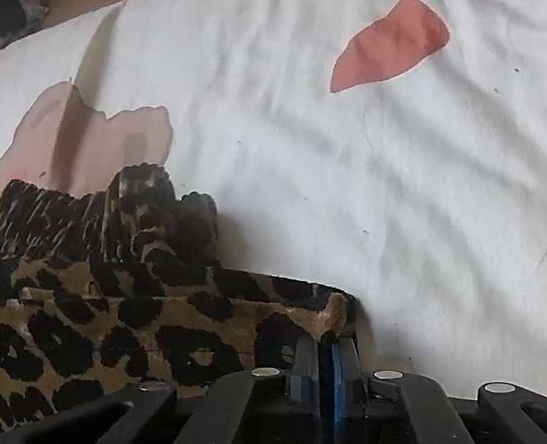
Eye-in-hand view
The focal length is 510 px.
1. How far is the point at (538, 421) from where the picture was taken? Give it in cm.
About 7.4 centimetres
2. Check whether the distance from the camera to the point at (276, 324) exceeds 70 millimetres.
Yep
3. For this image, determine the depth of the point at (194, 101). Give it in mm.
About 305 millimetres
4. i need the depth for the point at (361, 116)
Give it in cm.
About 24.2 centimetres
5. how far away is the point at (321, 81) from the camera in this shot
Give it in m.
About 0.268 metres
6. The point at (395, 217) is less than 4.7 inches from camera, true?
Nope
